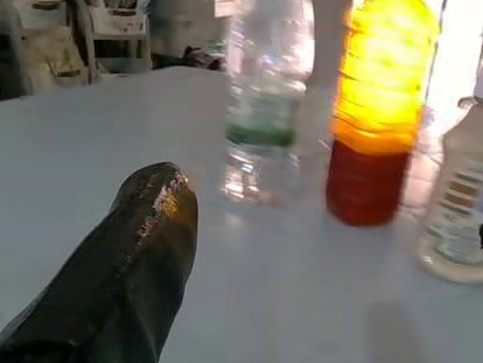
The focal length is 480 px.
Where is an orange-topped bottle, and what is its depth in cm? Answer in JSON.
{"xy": [394, 29], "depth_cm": 30.6}
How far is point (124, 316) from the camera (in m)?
0.063
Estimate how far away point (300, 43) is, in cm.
35.1
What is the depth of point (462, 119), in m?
0.266
